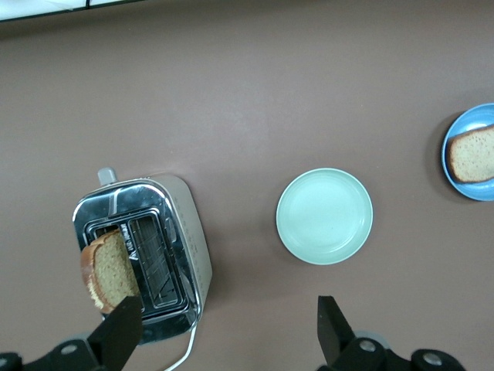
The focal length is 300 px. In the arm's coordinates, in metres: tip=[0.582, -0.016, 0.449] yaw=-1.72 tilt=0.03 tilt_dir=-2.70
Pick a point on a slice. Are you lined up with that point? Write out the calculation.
Slice: pixel (109, 277)
Where the gripper would land: (241, 194)
Error right in the image ≈ -0.183 m
Error up in the image ≈ -0.085 m
Image right, in the arm's axes = (cos(yaw), sin(yaw)) = (cos(-1.72), sin(-1.72)) = (-0.149, -0.989)
Image up, in the arm's axes = (-sin(yaw), cos(yaw)) = (0.989, -0.149)
Move = error right × image right + error up × image up = -0.183 × (-0.149, -0.989) + (-0.085) × (0.989, -0.149) = (-0.057, 0.194) m
Target = tip + move = (0.582, -0.016) + (-0.057, 0.194) = (0.525, 0.178) m
Length of the move = √((-0.057)² + 0.194²) = 0.202 m
Lined up (within 0.02 m)? 0.202 ≥ 0.02, so no
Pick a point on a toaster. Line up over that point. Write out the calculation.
Toaster: pixel (151, 209)
Where the gripper would land: (241, 194)
Error right in the image ≈ -0.127 m
Error up in the image ≈ 0.005 m, ignoring height (the point only appears below the landing spot because of the viewpoint)
Image right, in the arm's axes = (cos(yaw), sin(yaw)) = (cos(-1.72), sin(-1.72)) = (-0.149, -0.989)
Image up, in the arm's axes = (-sin(yaw), cos(yaw)) = (0.989, -0.149)
Move = error right × image right + error up × image up = -0.127 × (-0.149, -0.989) + 0.005 × (0.989, -0.149) = (0.024, 0.125) m
Target = tip + move = (0.582, -0.016) + (0.024, 0.125) = (0.606, 0.109) m
Length of the move = √(0.024² + 0.125²) = 0.127 m
Lined up before moving (within 0.02 m)? 0.127 ≥ 0.02, so no
